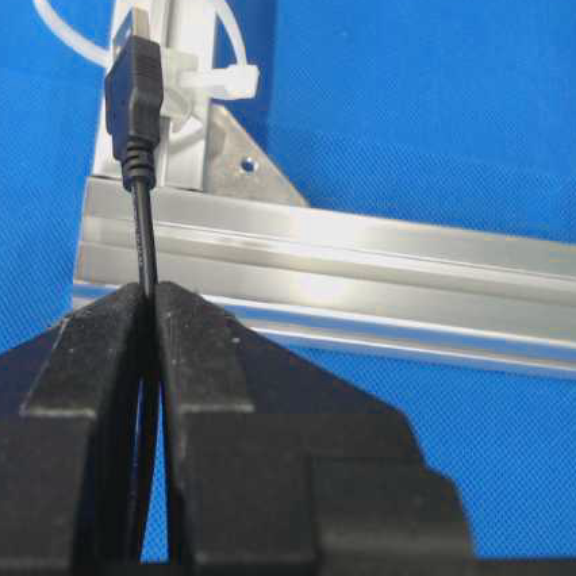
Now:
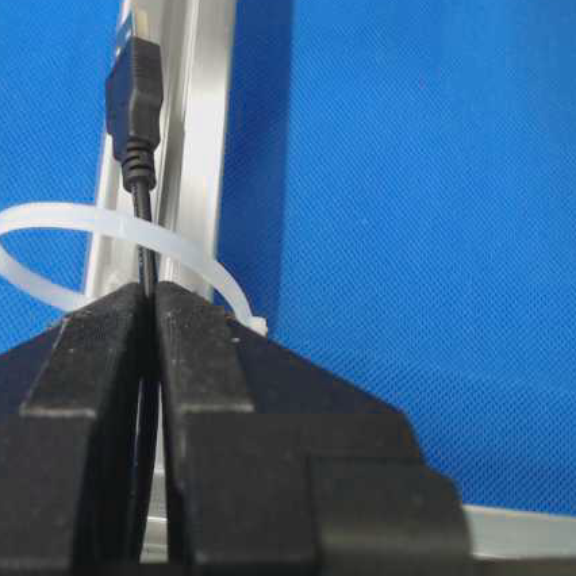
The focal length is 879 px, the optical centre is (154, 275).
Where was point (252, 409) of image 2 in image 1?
on the gripper
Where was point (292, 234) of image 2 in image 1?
[282, 44]
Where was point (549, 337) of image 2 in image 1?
[502, 128]
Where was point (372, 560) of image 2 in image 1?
on the gripper
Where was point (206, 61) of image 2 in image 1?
out of view
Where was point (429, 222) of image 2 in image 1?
[399, 37]
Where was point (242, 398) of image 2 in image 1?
on the gripper
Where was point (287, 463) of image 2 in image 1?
on the gripper
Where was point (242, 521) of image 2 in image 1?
on the gripper
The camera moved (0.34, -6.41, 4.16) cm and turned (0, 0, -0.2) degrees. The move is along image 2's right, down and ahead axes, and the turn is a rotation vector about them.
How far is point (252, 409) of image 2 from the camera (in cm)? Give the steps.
Same point in image 1: it moves with the camera, so can't triangulate
Depth ≈ 8.8 cm
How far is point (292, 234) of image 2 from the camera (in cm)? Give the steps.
Same point in image 1: (282, 44)
Lens distortion: small
Corrected for the turn = (282, 44) rotated by (0, 0, 0.2) degrees = (283, 44)
Shift in y = 44 - 234 = -190 px
Pixels from centre = 44 - 275 = -231 px
Depth = (focal length * move down - pixels from centre * move ahead) / shift = (879 * (-6.41) - (-231) * 4.16) / (-190) = (-5634.39 - (-960.96)) / (-190) = -4673.43 / (-190) = 24.6 cm
